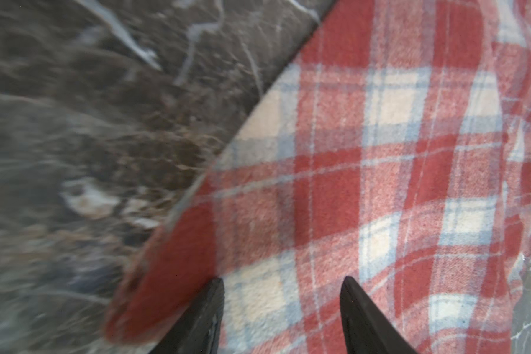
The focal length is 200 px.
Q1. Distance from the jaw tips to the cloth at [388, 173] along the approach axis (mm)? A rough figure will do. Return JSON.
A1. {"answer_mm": 57}

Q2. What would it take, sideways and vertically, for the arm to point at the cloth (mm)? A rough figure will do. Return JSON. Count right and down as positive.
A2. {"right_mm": 73, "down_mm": -30}

